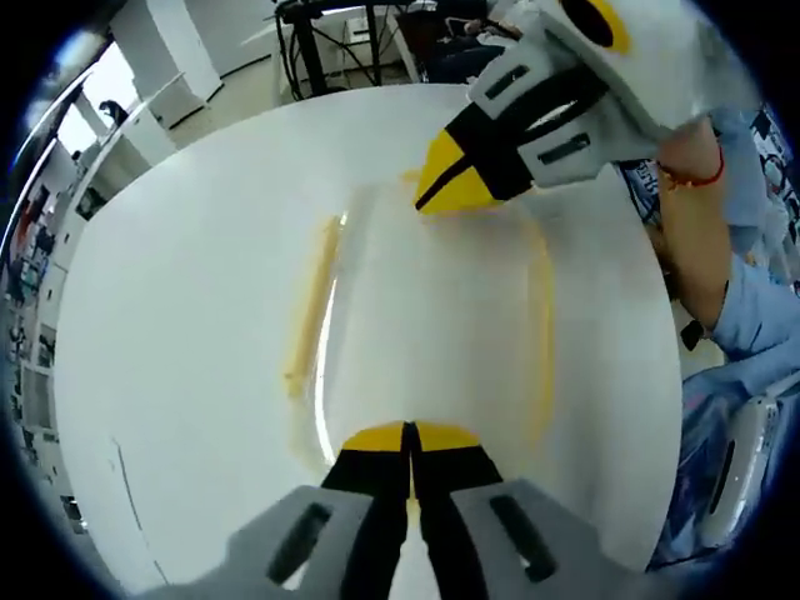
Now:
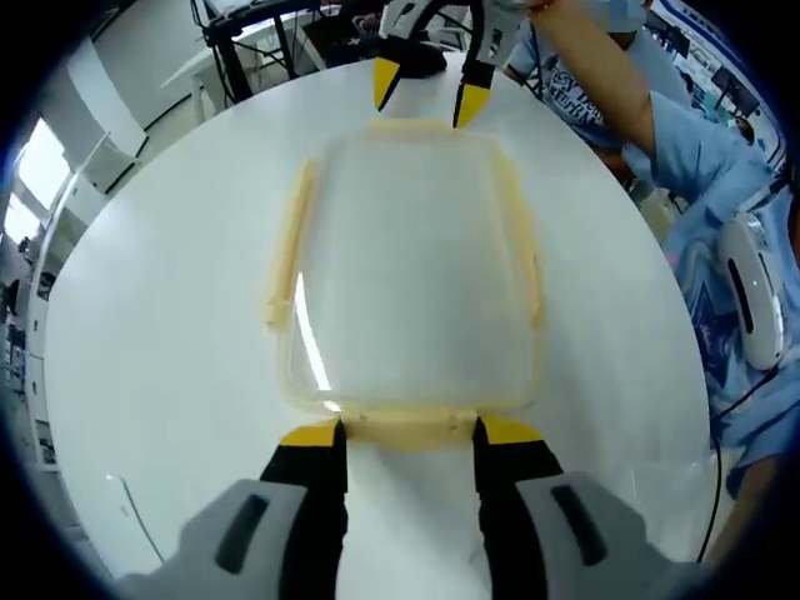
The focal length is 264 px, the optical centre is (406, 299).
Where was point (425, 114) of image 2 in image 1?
hidden
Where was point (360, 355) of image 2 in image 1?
hidden
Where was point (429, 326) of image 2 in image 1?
hidden
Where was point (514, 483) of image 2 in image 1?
on the gripper
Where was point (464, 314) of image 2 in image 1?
hidden
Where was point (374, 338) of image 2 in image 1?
hidden
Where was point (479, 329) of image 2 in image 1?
hidden
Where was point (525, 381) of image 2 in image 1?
hidden
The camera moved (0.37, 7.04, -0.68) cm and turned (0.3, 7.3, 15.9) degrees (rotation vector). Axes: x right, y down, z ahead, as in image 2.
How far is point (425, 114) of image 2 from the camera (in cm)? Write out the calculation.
Match in image 1: hidden, so can't triangulate
Estimated depth ≈ 19.9 cm
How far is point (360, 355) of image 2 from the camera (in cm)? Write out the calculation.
Match in image 1: hidden, so can't triangulate
Estimated depth ≈ 13.2 cm
